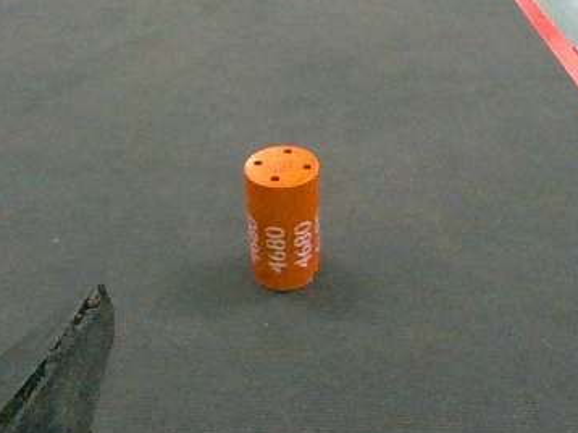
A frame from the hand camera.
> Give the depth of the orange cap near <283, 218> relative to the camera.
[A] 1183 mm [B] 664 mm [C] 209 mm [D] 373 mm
[D]
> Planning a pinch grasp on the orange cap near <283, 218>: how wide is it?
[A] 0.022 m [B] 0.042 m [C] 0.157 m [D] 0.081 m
[B]
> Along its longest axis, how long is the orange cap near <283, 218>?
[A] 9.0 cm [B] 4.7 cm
[A]
